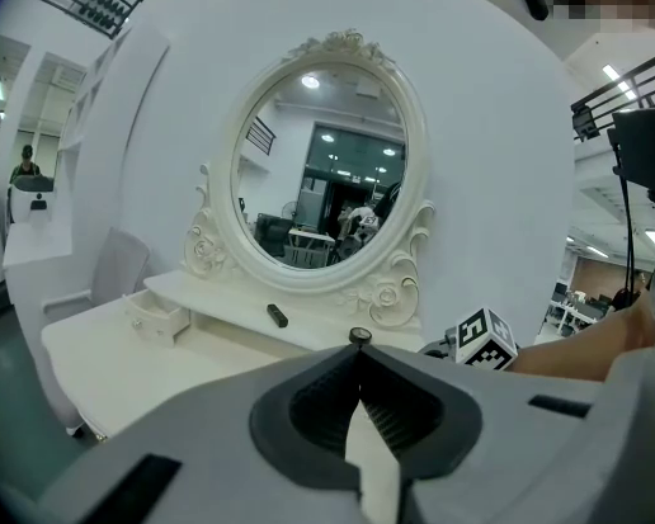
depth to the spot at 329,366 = 8.3 centimeters.
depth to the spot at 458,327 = 24.8 centimeters.
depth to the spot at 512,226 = 37.6 centimeters.
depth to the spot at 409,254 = 41.3 centimeters.
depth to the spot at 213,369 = 34.4 centimeters.
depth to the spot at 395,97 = 35.5 centimeters.
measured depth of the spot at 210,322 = 45.3 centimeters.
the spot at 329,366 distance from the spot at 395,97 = 55.0 centimeters.
